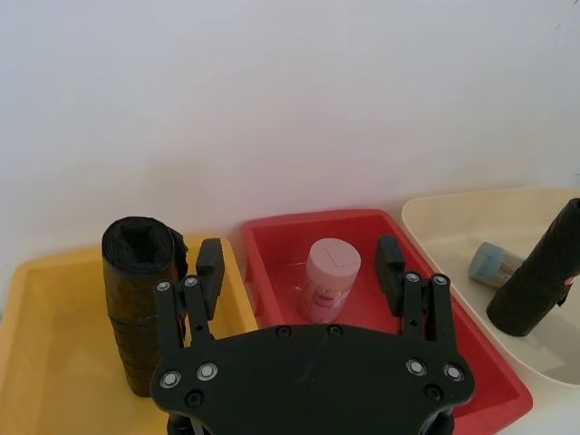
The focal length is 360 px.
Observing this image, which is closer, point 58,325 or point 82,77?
point 82,77

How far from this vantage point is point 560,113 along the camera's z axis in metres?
0.49

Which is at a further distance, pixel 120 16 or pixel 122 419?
pixel 122 419

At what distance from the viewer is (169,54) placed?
0.25 metres

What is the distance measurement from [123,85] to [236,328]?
0.700 feet

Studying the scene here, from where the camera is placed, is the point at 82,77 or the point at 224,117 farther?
the point at 224,117

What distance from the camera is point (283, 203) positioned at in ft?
1.28

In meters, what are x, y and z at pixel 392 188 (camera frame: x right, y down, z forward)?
(0.132, -0.038, 0.452)

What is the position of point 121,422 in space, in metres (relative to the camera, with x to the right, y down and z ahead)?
(-0.134, 0.164, 0.284)

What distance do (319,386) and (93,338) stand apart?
1.005 ft

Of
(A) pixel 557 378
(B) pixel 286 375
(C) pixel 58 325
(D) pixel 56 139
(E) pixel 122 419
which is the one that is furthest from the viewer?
(A) pixel 557 378

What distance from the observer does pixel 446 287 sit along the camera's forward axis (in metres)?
0.14

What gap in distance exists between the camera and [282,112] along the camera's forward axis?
0.32 m

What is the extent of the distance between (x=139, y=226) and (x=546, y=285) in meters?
0.40

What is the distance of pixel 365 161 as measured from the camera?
15.91 inches

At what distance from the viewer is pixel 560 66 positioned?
1.412ft

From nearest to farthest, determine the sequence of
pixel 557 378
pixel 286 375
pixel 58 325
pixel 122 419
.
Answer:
pixel 286 375, pixel 122 419, pixel 58 325, pixel 557 378

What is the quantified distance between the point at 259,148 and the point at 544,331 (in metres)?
0.42

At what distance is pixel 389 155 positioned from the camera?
413 millimetres

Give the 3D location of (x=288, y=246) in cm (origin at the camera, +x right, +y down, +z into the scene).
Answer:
(0.0, 3.3, 41.9)

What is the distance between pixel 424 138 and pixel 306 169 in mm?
153

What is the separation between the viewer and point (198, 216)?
13.85 inches
